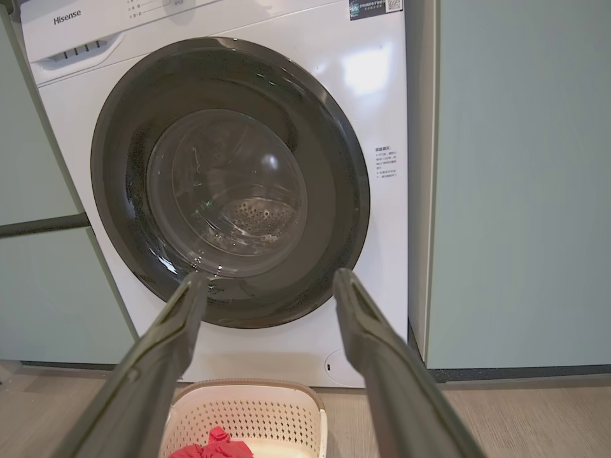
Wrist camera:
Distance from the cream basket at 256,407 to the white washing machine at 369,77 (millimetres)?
Around 607 millimetres.
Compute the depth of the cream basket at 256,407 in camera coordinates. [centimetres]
It's about 59.5 centimetres away.
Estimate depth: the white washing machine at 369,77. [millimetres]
Roughly 437 millimetres from the viewpoint.
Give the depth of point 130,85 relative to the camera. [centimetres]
That's 43.6 centimetres.
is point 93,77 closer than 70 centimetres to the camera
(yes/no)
yes
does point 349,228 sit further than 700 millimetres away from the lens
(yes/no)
no
